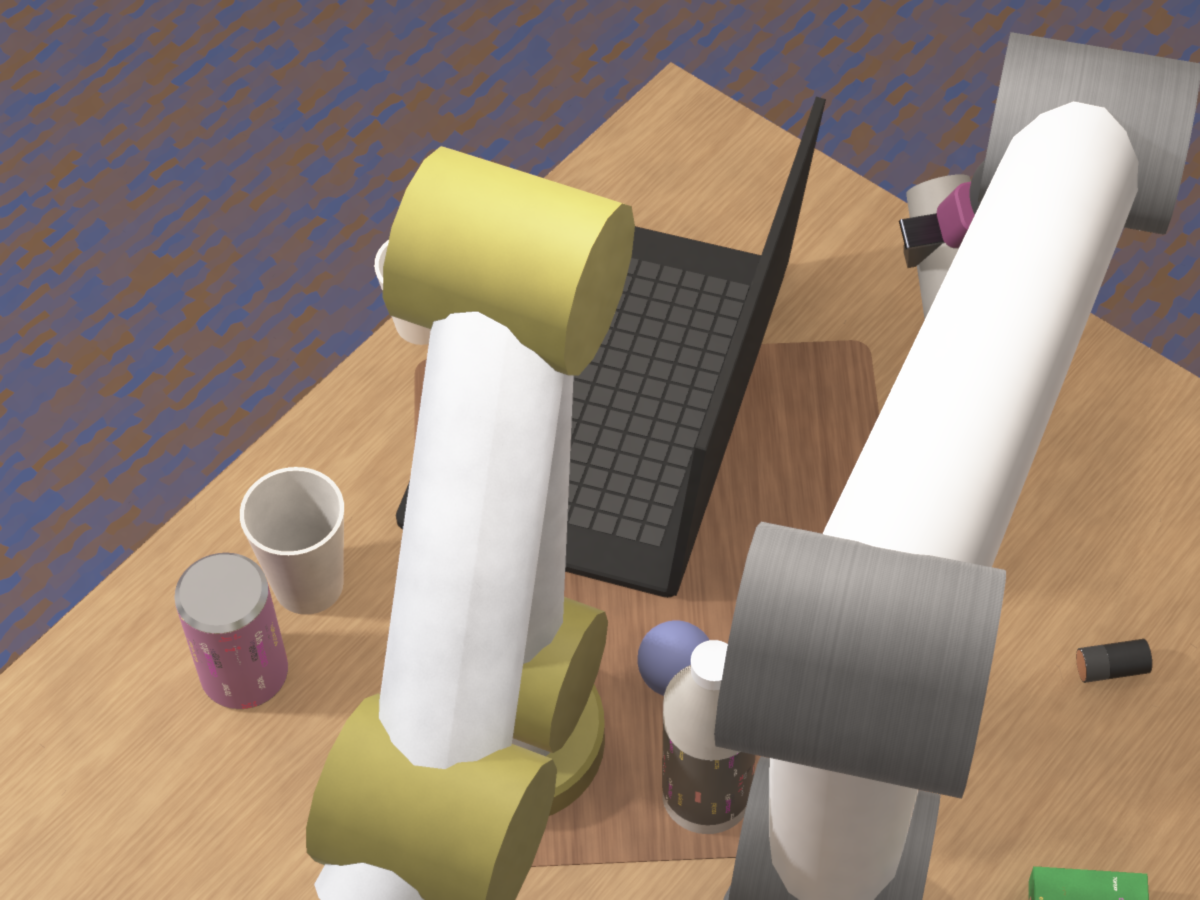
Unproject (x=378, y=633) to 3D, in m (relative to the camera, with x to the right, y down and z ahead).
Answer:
(-0.167, 0.138, 1.778)

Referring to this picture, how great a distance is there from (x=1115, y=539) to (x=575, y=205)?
0.697 m

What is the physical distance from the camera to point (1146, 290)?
113.53 inches

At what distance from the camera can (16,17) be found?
316.7cm

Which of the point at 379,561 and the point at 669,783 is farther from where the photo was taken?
the point at 379,561

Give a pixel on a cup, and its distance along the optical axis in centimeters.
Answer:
(296, 525), 178.3 centimeters

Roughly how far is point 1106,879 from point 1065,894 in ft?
0.103

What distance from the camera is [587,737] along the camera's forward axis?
5.531ft

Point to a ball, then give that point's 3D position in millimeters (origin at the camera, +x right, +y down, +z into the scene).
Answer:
(667, 652), at (49, 146, 1701)

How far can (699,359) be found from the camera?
1899mm

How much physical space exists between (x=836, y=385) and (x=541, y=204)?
2.148ft

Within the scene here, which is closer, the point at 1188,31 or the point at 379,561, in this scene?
the point at 379,561

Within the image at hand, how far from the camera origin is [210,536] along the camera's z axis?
5.997ft

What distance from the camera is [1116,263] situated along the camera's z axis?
290.8 centimetres

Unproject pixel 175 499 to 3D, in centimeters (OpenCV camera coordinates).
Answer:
(-49.2, 5.7, 273.3)

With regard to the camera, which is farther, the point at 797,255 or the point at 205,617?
the point at 797,255

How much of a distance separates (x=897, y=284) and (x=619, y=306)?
0.766ft

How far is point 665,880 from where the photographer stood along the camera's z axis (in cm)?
166.3

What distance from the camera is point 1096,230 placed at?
134.3 centimetres
